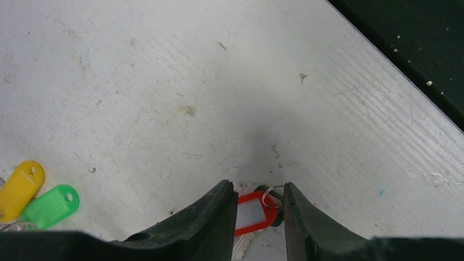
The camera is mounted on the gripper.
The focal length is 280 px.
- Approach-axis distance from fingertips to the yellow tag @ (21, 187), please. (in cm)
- 1.8 cm
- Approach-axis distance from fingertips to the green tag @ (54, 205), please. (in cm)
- 0.8 cm
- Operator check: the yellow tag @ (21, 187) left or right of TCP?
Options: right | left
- left
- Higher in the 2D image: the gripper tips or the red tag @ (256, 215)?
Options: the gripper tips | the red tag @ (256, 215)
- the gripper tips
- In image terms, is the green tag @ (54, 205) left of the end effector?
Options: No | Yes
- Yes
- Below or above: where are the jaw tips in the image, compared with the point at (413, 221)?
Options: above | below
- above
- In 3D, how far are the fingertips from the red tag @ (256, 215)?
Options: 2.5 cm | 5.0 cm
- 2.5 cm
